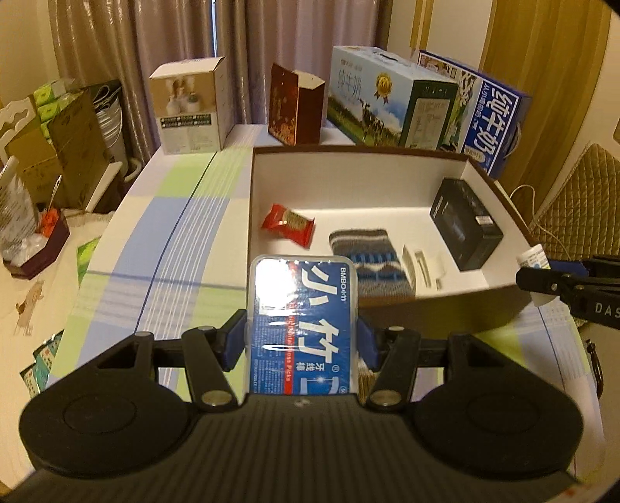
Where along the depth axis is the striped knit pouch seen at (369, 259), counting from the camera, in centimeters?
36.1 cm.
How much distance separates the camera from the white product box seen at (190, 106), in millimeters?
478 mm.
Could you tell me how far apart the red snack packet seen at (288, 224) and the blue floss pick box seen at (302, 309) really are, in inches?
10.6 in.
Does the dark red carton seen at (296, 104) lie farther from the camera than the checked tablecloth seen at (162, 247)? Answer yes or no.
Yes.
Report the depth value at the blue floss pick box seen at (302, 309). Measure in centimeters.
13.1 cm.
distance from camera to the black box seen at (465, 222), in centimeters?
36.3 cm.
